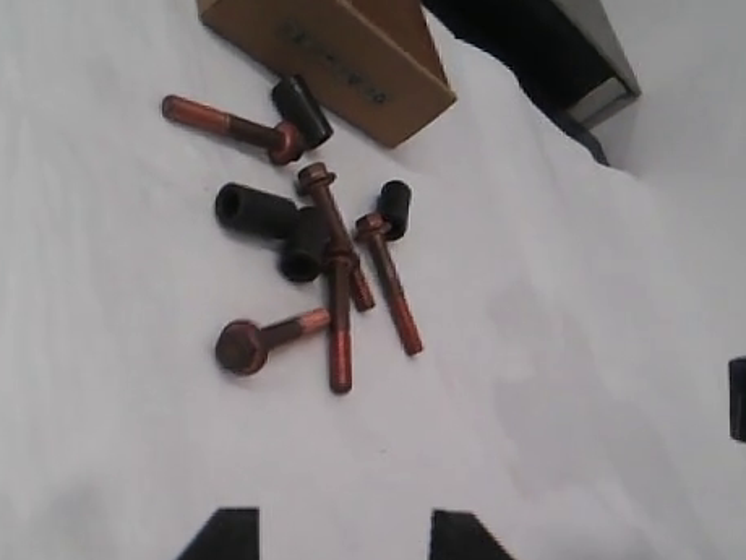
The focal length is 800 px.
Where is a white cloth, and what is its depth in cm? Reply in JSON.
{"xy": [34, 429], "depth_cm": 22.6}
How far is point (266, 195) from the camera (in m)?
0.338
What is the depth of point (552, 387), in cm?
52.0
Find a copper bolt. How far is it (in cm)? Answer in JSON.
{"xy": [373, 228], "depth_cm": 40.3}
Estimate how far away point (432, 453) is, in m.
0.377
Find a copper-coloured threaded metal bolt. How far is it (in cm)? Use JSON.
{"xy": [336, 260], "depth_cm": 36.7}
